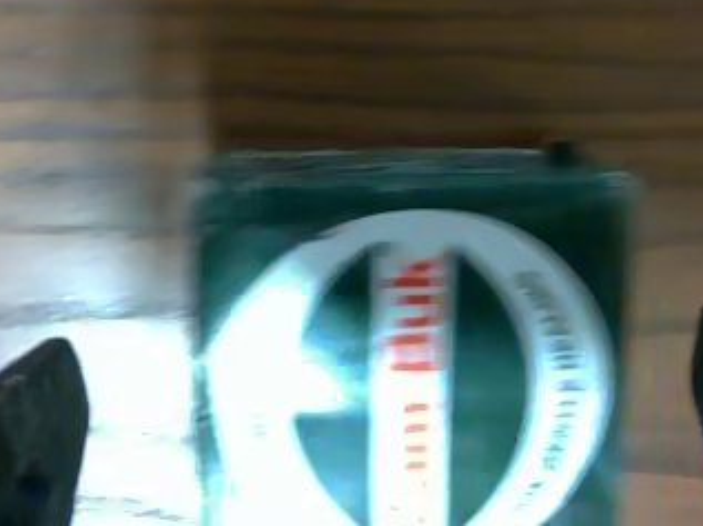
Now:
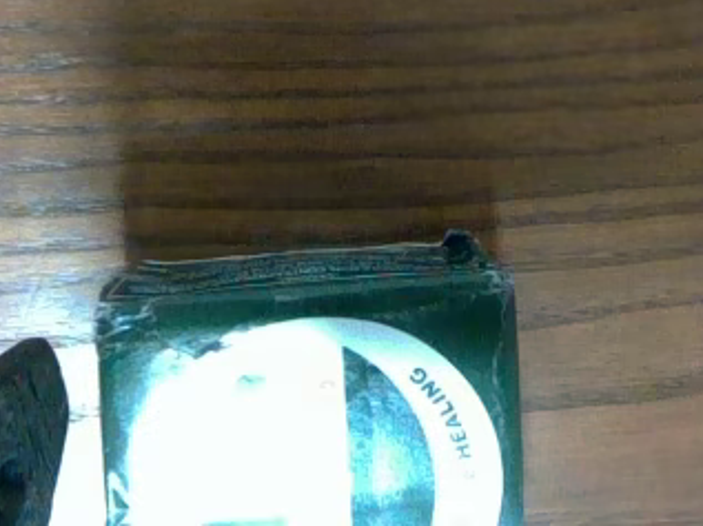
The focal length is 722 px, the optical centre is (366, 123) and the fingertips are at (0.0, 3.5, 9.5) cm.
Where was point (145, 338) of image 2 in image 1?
[242, 221]
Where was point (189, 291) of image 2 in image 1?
[288, 178]
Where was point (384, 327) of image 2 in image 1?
[494, 220]
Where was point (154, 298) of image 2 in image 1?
[250, 182]
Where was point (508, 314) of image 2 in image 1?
[626, 215]
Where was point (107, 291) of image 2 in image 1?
[199, 174]
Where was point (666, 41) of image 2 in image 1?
out of view
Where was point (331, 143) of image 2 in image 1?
[428, 38]
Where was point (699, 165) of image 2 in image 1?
out of view
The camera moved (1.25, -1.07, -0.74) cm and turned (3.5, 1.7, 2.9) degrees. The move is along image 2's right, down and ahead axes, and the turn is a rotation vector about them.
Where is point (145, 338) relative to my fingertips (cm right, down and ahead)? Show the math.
In image 1: (242, 221)
Lens distortion: small
Without the rotation = (242, 221) rotated by (-3.5, -1.7, -2.9) degrees = (225, 274)
Shift in x = 225 − 145 = 80 px
Pixels from centre = 225 − 366 = -141 px
Depth = (focal length × move right − pixels from centre × move ahead) ÷ shift = (722 × 1.25 − (-141) × (-0.74)) ÷ 80 = (902.5 − 104.34) ÷ 80 = 798.16 ÷ 80 = 10.0 cm
Right of the camera = (x − centre x) × depth ÷ focal length = (145 − 366) × 10.0 ÷ 722 = -3.1 cm
Down from the camera = (y − centre y) × depth ÷ focal length = (338 − 123) × 10.0 ÷ 722 = 3.0 cm
Offset = (right, down, depth) − fingertips = (-3.1, 3.0, 10.0) − (0.0, 3.5, 9.5) = (-3.1, -0.5, 0.5) cm
If I closed now, would that point be between the fingertips? maybe
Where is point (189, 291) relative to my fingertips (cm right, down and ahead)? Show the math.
In image 1: (288, 178)
Lens distortion: small
Without the rotation = (288, 178) rotated by (-3.5, -1.7, -2.9) degrees = (270, 227)
Shift in x = 270 − 189 = 81 px
Pixels from centre = 270 − 366 = -96 px
Depth = (focal length × move right − pixels from centre × move ahead) ÷ shift = (722 × 1.25 − (-96) × (-0.74)) ÷ 81 = (902.5 − 71.04) ÷ 81 = 831.46 ÷ 81 = 10.3 cm
Right of the camera = (x − centre x) × depth ÷ focal length = (189 − 366) × 10.3 ÷ 722 = -2.5 cm
Down from the camera = (y − centre y) × depth ÷ focal length = (291 − 123) × 10.3 ÷ 722 = 2.4 cm
Offset = (right, down, depth) − fingertips = (-2.5, 2.4, 10.3) − (0.0, 3.5, 9.5) = (-2.5, -1.1, 0.8) cm
If I closed now, would that point be between the fingertips? maybe
